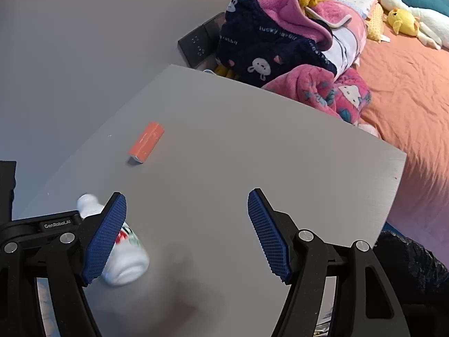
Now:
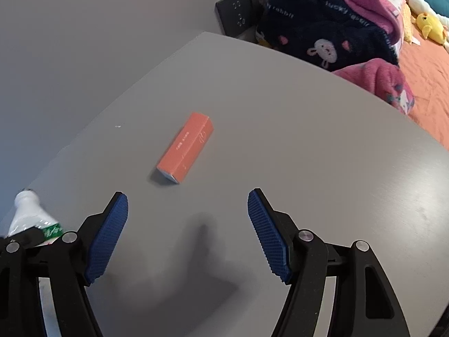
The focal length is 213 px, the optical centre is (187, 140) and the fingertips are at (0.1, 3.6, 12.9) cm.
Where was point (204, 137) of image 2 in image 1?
[157, 135]
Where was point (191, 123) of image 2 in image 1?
[149, 128]
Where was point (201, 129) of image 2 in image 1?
[154, 131]
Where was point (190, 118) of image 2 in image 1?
[148, 125]
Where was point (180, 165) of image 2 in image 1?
[141, 151]
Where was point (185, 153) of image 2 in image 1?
[144, 144]
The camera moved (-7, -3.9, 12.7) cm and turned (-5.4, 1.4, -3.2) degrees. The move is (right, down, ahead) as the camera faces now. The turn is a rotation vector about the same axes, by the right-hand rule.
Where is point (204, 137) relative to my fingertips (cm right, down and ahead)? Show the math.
Same point in image 1: (157, 135)
Lens distortion: small
With the camera's turn undone = (157, 135) rotated by (5.4, -1.4, 3.2) degrees = (152, 113)
Disparity in x = 152 - 204 = -52 px
Pixels from centre = 152 - 187 = -35 px
Depth = (focal length * move right - pixels from centre * move ahead) / disparity = (213 * (-7) - (-35) * 12.7) / (-52) = (-1491 - (-444.5)) / (-52) = -1046.5 / (-52) = 20.1 cm
Right of the camera = (x - centre x) * depth / focal length = (204 - 187) * 20.1 / 213 = 1.6 cm
Down from the camera = (y - centre y) * depth / focal length = (137 - 140) * 20.1 / 213 = -0.3 cm
From the fingertips = (right, down, depth) - fingertips = (1.6, -0.3, 20.1) - (0.1, 3.6, 12.9) = (1.5, -3.9, 7.2) cm
Between the fingers? no
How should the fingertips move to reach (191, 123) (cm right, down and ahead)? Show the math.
Same point in image 1: (149, 128)
Lens distortion: small
With the camera's turn undone = (149, 128) rotated by (5.4, -1.4, 3.2) degrees = (144, 105)
Disparity in x = 144 - 191 = -47 px
Pixels from centre = 144 - 187 = -43 px
Depth = (focal length * move right - pixels from centre * move ahead) / disparity = (213 * (-7) - (-43) * 12.7) / (-47) = (-1491 - (-546.1)) / (-47) = -944.9 / (-47) = 20.1 cm
Right of the camera = (x - centre x) * depth / focal length = (191 - 187) * 20.1 / 213 = 0.4 cm
Down from the camera = (y - centre y) * depth / focal length = (123 - 140) * 20.1 / 213 = -1.6 cm
From the fingertips = (right, down, depth) - fingertips = (0.4, -1.6, 20.1) - (0.1, 3.6, 12.9) = (0.3, -5.2, 7.2) cm
Between the fingers? no
